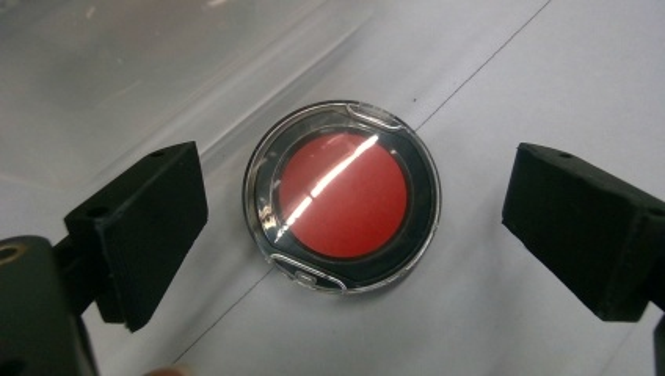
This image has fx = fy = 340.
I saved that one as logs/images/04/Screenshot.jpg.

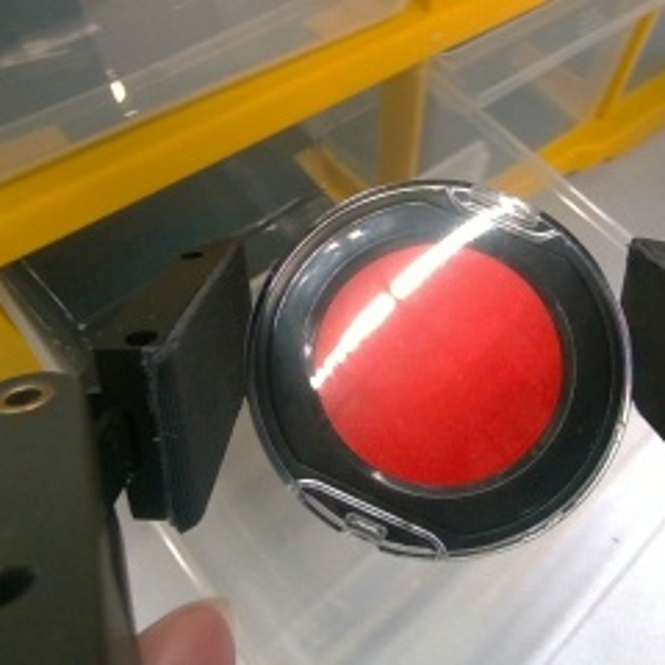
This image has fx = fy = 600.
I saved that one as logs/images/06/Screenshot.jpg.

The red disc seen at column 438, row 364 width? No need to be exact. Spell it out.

four centimetres

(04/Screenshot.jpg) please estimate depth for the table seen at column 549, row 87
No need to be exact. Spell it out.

thirteen centimetres

